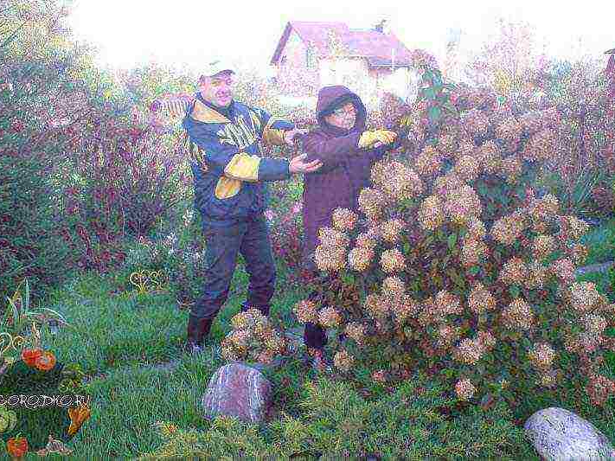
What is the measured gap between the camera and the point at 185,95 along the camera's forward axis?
11.9 meters

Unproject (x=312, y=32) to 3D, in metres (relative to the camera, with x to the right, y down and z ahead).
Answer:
(0.32, -12.22, 40.03)

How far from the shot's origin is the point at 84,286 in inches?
263

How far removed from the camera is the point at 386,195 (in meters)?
3.24

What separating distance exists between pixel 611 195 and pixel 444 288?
6915mm

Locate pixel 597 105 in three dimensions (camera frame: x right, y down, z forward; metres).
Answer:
(5.00, -2.16, 11.08)

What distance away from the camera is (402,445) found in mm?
2964

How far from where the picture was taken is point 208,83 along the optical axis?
4210 mm

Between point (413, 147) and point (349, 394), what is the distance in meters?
1.36

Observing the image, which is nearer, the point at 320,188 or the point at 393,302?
the point at 393,302

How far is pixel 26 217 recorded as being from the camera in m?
5.79

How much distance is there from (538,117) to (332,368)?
1.69m

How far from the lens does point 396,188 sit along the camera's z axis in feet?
10.3

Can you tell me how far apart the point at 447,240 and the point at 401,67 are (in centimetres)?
3438

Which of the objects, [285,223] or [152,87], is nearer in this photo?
[285,223]

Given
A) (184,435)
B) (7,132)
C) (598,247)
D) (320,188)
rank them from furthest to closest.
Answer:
(598,247)
(7,132)
(320,188)
(184,435)

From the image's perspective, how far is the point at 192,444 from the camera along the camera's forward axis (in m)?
3.06

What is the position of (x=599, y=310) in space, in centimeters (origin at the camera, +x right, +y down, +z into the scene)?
(166, 45, 364)

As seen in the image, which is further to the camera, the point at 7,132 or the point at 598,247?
the point at 598,247

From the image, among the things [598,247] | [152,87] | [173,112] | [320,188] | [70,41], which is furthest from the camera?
[152,87]

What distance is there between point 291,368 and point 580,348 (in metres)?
1.64

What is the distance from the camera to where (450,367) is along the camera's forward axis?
3192 millimetres

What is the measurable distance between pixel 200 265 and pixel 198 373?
2262mm
